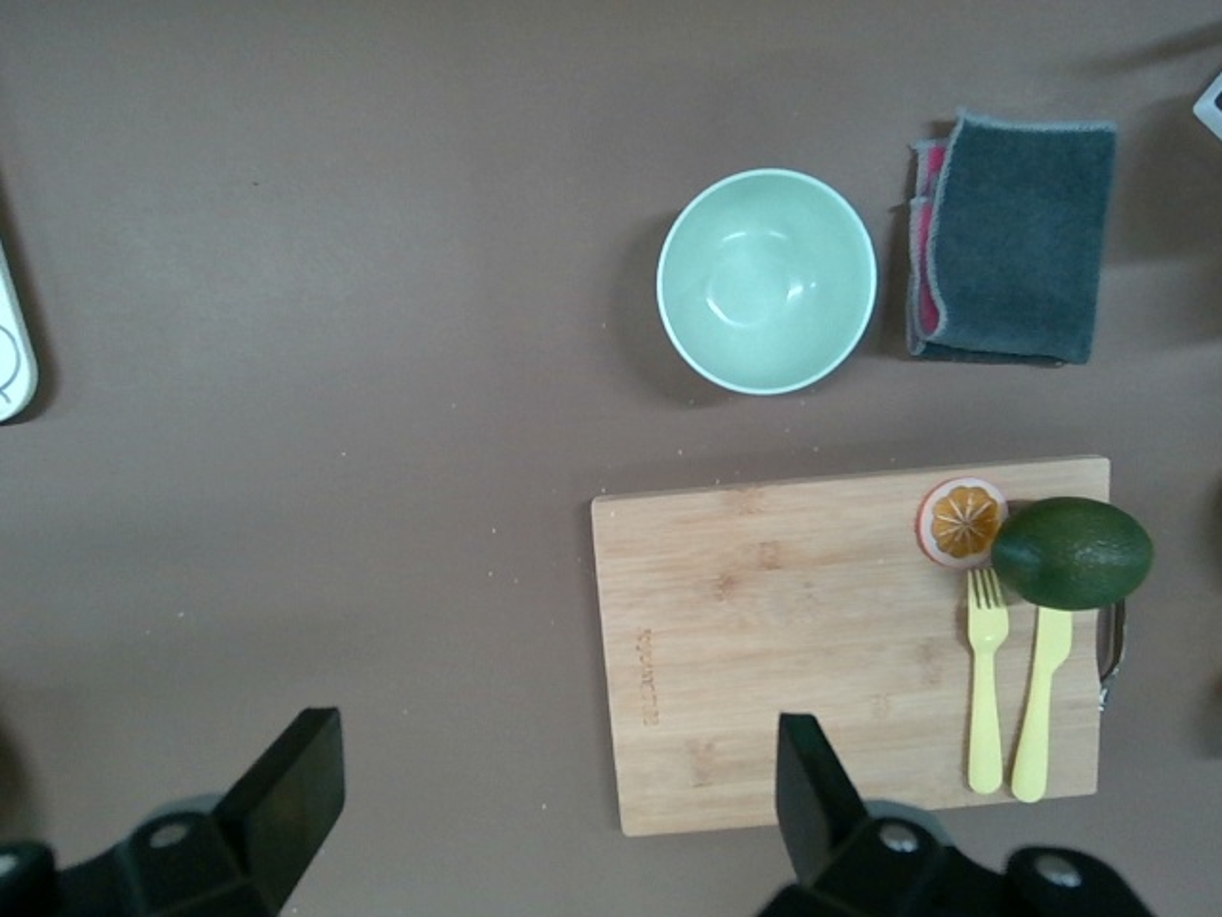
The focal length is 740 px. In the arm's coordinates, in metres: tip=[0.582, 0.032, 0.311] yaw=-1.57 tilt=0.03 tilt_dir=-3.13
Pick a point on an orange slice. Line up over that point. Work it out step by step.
Orange slice: at (961, 516)
Where the gripper would land: (593, 482)
Error right in the picture ≈ 0.229 m
Error up in the picture ≈ -0.023 m
Picture right, in the arm's axes = (cos(yaw), sin(yaw)) = (cos(-1.57), sin(-1.57)) = (0.001, -1.000)
Picture up, in the arm's axes = (-sin(yaw), cos(yaw)) = (1.000, 0.001)
Move = error right × picture right + error up × picture up = 0.229 × (0.001, -1.000) + (-0.023) × (1.000, 0.001) = (-0.023, -0.229) m
Target = tip + move = (0.582, 0.032) + (-0.023, -0.229) = (0.559, -0.197) m
Distance to move = √((-0.023)² + (-0.229)²) = 0.230 m
Lined up before moving (within 0.02 m)? 0.230 ≥ 0.02, so no
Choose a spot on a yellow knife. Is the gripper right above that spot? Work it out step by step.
Yellow knife: at (1054, 625)
Where the gripper would land: (593, 482)
Error right in the picture ≈ 0.297 m
Error up in the picture ≈ -0.097 m
Picture right, in the arm's axes = (cos(yaw), sin(yaw)) = (cos(-1.57), sin(-1.57)) = (0.001, -1.000)
Picture up, in the arm's axes = (-sin(yaw), cos(yaw)) = (1.000, 0.001)
Move = error right × picture right + error up × picture up = 0.297 × (0.001, -1.000) + (-0.097) × (1.000, 0.001) = (-0.097, -0.297) m
Target = tip + move = (0.582, 0.032) + (-0.097, -0.297) = (0.485, -0.265) m
Distance to move = √((-0.097)² + (-0.297)²) = 0.312 m
Lined up (within 0.02 m)? 0.312 ≥ 0.02, so no
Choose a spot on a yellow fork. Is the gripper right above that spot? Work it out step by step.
Yellow fork: at (986, 602)
Where the gripper would land: (593, 482)
Error right in the picture ≈ 0.248 m
Error up in the picture ≈ -0.079 m
Picture right, in the arm's axes = (cos(yaw), sin(yaw)) = (cos(-1.57), sin(-1.57)) = (0.001, -1.000)
Picture up, in the arm's axes = (-sin(yaw), cos(yaw)) = (1.000, 0.001)
Move = error right × picture right + error up × picture up = 0.248 × (0.001, -1.000) + (-0.079) × (1.000, 0.001) = (-0.079, -0.248) m
Target = tip + move = (0.582, 0.032) + (-0.079, -0.248) = (0.503, -0.216) m
Distance to move = √((-0.079)² + (-0.248)²) = 0.260 m
Lined up (within 0.02 m)? 0.260 ≥ 0.02, so no
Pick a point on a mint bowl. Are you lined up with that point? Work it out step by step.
Mint bowl: at (766, 266)
Where the gripper would land: (593, 482)
Error right in the picture ≈ 0.105 m
Error up in the picture ≈ 0.131 m
Picture right, in the arm's axes = (cos(yaw), sin(yaw)) = (cos(-1.57), sin(-1.57)) = (0.001, -1.000)
Picture up, in the arm's axes = (-sin(yaw), cos(yaw)) = (1.000, 0.001)
Move = error right × picture right + error up × picture up = 0.105 × (0.001, -1.000) + 0.131 × (1.000, 0.001) = (0.131, -0.105) m
Target = tip + move = (0.582, 0.032) + (0.131, -0.105) = (0.713, -0.073) m
Distance to move = √(0.131² + (-0.105)²) = 0.168 m
Lined up (within 0.02 m)? 0.168 ≥ 0.02, so no
